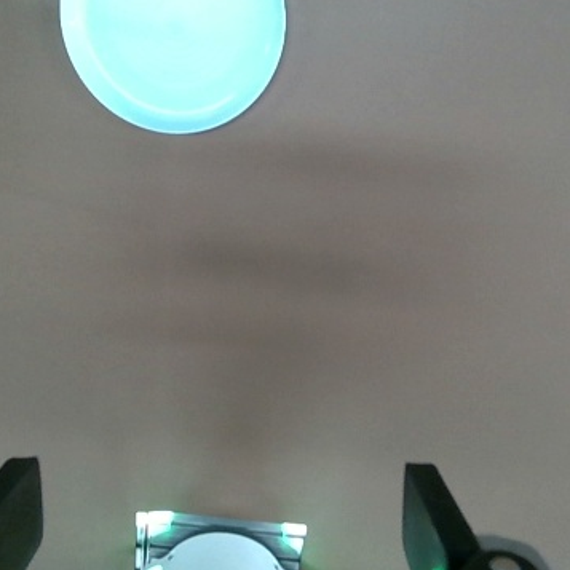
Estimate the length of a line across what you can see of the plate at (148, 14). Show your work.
Actual span ~ 18.6 cm
Edge pixels: (61, 14), (285, 14)
Apparent span = 285 - 61 = 224 px
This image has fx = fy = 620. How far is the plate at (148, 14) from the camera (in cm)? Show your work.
Depth = focal length * actual span / apparent span = 620 * 18.6 / 224 = 51.5 cm
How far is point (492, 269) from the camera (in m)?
0.60
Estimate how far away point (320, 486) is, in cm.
69.4
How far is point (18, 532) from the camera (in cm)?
13.7
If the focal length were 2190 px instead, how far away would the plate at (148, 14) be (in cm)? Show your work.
Depth = focal length * actual span / apparent span = 2190 * 18.6 / 224 = 181.8 cm
